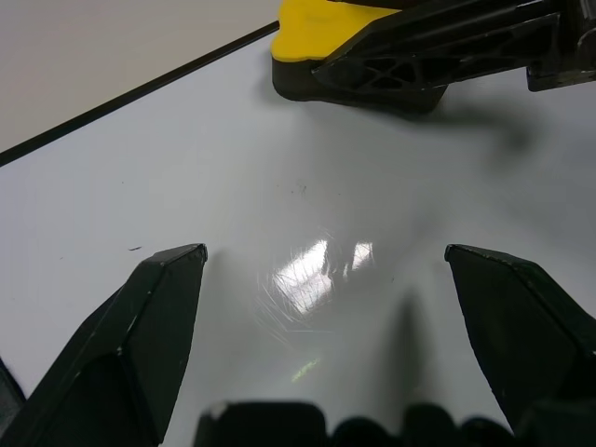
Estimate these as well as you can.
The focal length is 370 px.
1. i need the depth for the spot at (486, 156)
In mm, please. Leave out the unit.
146
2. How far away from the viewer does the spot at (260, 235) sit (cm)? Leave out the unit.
13
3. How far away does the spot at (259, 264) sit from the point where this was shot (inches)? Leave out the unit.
5
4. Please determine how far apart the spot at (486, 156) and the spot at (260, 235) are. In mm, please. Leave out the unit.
95
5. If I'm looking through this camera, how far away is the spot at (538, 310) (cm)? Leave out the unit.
7
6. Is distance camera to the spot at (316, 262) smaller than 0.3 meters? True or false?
True.
